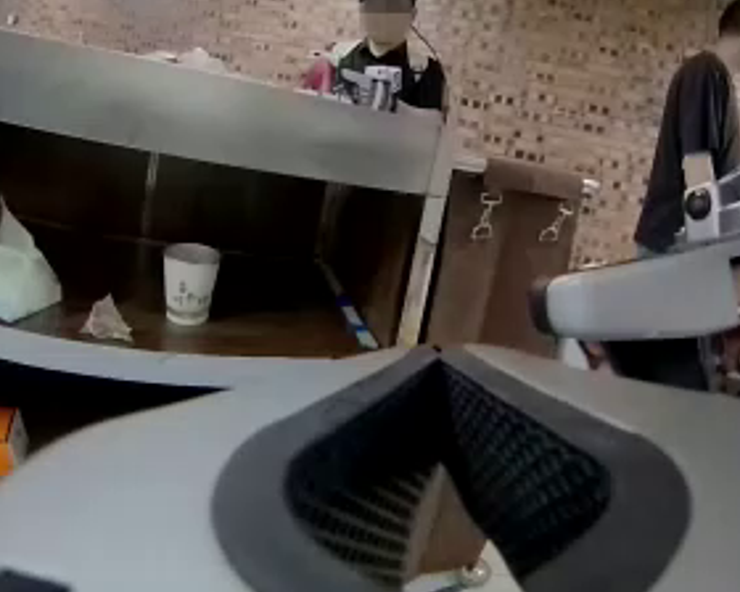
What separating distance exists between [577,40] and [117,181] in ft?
7.62

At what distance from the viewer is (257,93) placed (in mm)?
306

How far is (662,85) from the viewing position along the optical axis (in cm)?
171.1

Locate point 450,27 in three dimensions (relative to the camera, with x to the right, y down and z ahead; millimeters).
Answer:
(452, -1505, 1871)

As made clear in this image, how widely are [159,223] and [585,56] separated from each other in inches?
89.45

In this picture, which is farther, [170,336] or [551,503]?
[170,336]

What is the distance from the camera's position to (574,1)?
166.2cm

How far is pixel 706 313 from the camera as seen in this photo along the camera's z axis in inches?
4.37

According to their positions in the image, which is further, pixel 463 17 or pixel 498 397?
pixel 463 17

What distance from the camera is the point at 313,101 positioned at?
0.33m

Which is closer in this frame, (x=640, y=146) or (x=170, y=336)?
(x=170, y=336)

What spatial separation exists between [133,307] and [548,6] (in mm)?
2428

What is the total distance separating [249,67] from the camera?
212.7cm

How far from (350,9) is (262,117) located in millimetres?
2204

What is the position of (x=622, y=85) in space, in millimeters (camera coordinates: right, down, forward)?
(1455, -1111, 1770)

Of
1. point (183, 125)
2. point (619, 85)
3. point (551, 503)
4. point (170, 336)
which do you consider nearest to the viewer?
point (551, 503)

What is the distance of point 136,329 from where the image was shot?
1.541 feet

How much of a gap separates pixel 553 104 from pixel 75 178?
220.2 cm

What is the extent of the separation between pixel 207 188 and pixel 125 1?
9.063 ft

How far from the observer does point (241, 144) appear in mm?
323

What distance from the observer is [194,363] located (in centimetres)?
44.9

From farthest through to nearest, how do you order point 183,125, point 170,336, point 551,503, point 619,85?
point 619,85 > point 170,336 > point 183,125 > point 551,503

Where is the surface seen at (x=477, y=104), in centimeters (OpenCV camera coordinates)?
(60.4, -105.3, 198.9)
